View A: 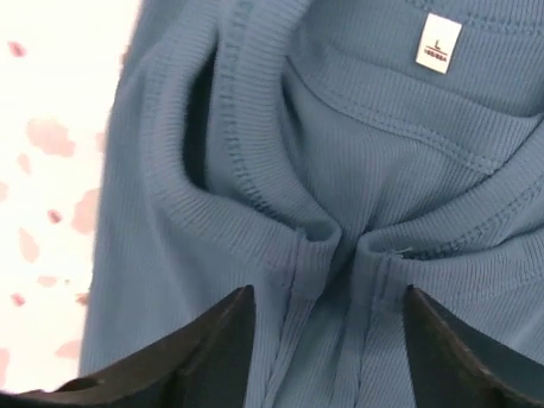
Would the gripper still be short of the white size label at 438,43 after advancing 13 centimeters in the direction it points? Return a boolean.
false
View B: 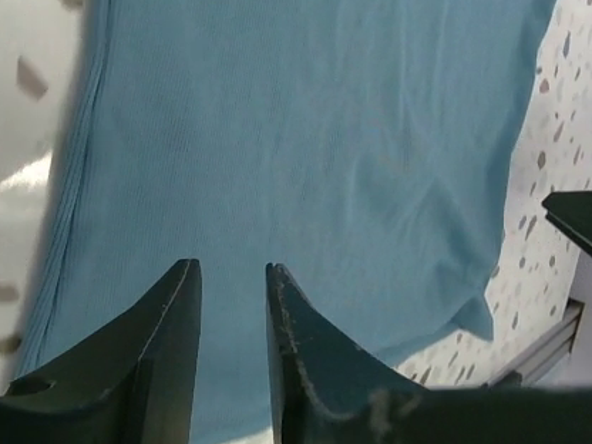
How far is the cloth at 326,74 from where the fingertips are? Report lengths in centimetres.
14.0 centimeters
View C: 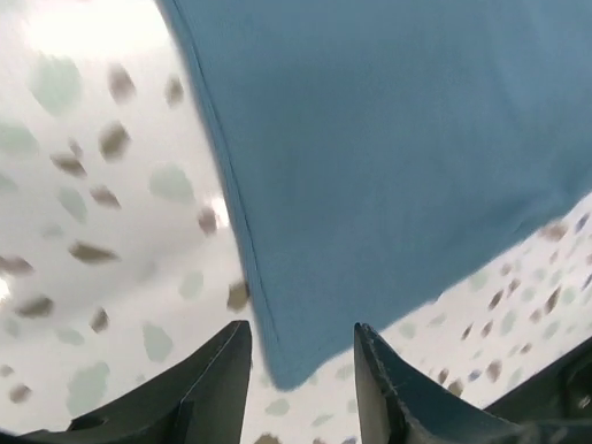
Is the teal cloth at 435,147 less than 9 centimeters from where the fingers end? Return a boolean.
false
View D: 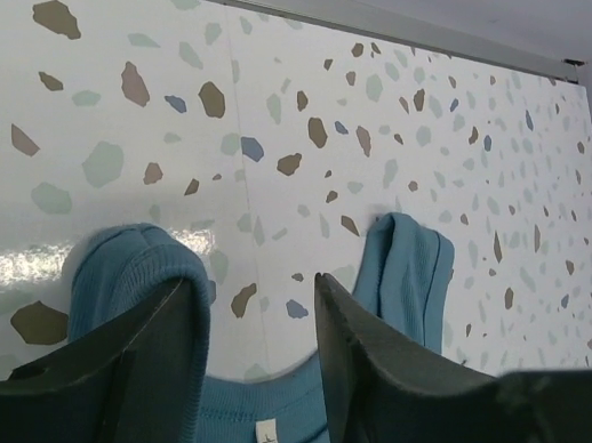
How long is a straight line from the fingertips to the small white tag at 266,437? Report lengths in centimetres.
11.9 centimeters
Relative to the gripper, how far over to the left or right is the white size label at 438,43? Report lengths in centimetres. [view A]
right 3.6 centimeters
